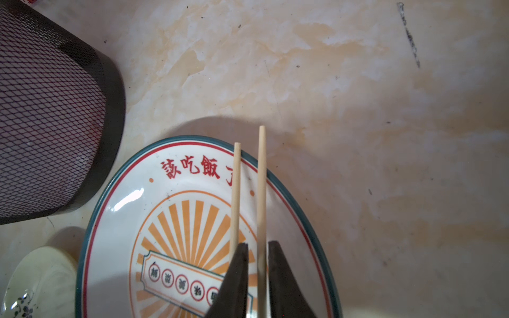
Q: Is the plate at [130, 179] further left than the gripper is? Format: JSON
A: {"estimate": true}
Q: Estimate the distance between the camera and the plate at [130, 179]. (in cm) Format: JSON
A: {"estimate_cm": 14.8}
